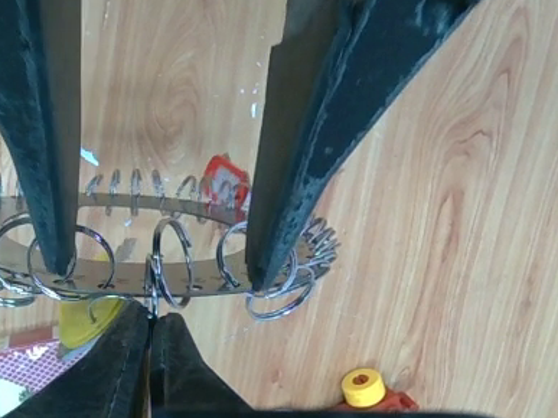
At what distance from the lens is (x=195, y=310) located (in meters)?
0.387

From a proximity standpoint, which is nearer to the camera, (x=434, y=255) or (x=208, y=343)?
(x=208, y=343)

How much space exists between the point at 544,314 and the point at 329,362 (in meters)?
0.170

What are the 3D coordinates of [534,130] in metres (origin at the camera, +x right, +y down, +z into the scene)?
(0.166, -0.051, 0.447)

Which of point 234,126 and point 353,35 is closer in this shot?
point 353,35

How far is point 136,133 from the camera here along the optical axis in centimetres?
35.2

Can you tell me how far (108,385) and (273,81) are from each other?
7.7cm

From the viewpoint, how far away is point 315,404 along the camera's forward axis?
0.433 meters

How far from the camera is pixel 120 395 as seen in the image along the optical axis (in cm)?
8.7

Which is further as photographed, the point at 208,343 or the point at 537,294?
the point at 537,294

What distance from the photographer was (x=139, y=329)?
12.4 centimetres

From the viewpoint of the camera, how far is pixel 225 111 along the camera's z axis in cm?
36.9

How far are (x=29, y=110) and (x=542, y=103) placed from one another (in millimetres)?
410

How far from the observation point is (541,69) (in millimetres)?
440

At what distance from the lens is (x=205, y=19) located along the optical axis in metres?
0.354

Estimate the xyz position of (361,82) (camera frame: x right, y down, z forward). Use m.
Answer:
(0.012, -0.020, 0.101)

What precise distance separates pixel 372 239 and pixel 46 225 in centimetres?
32.2

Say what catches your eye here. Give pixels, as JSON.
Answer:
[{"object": "large grey wire keyring", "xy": [120, 242]}]
